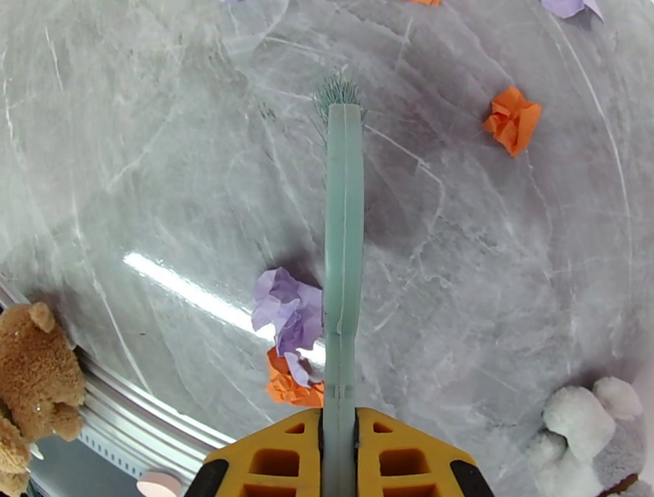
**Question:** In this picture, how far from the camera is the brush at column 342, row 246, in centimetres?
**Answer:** about 8.4 centimeters

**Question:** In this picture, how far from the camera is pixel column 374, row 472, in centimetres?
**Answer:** about 6.0 centimeters

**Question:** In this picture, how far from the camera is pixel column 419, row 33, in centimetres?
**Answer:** about 21.3 centimeters

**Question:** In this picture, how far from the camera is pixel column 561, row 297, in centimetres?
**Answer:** about 25.2 centimeters

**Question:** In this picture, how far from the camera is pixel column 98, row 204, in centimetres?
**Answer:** about 24.1 centimeters

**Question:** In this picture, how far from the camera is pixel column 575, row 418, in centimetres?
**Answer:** about 22.9 centimeters

